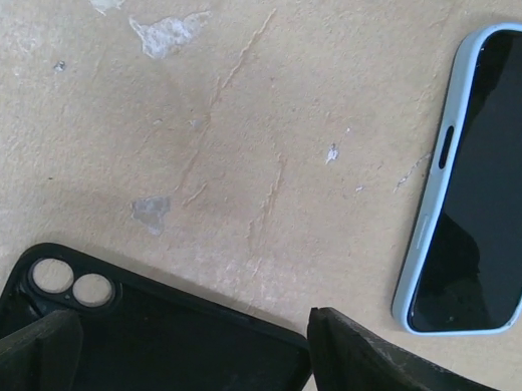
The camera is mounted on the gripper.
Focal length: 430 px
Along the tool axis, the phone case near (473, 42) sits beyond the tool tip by 106 mm.
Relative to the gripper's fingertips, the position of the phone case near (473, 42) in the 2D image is higher.
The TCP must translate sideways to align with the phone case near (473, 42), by 117 mm to the right.
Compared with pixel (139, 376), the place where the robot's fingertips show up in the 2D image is higher.
